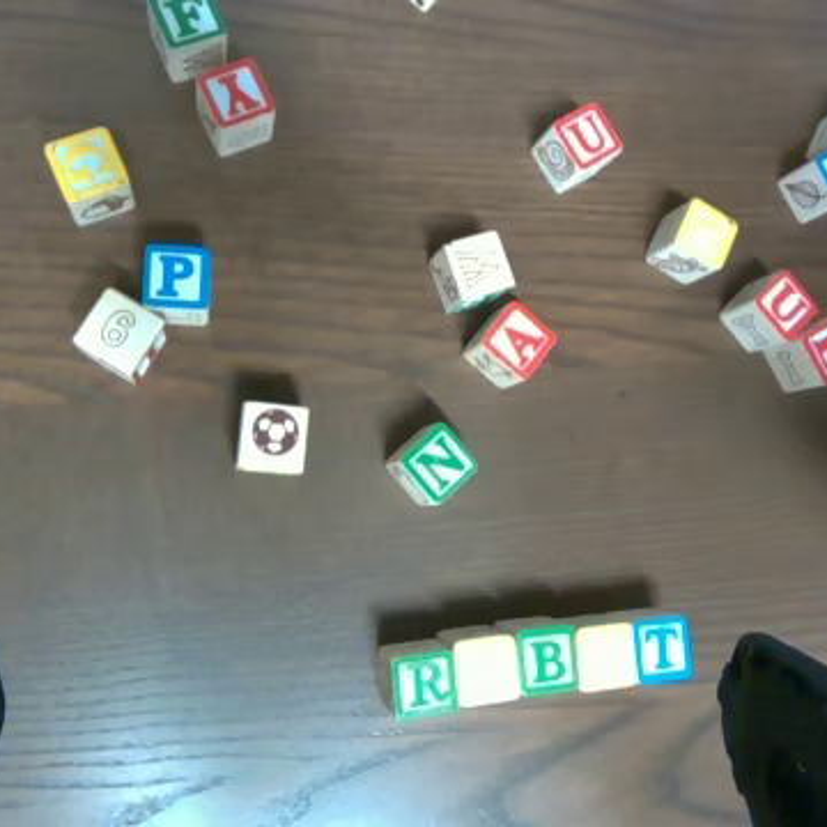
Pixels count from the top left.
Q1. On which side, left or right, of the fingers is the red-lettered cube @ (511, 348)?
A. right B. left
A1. A. right

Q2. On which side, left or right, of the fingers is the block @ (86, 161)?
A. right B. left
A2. B. left

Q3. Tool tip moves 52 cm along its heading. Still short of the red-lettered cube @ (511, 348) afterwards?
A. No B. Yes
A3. A. No

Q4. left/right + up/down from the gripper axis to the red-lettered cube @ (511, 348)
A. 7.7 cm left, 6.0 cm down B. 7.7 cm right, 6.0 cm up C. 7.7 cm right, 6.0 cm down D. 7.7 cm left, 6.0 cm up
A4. C. 7.7 cm right, 6.0 cm down

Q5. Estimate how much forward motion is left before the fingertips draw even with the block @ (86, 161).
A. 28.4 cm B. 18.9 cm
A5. A. 28.4 cm

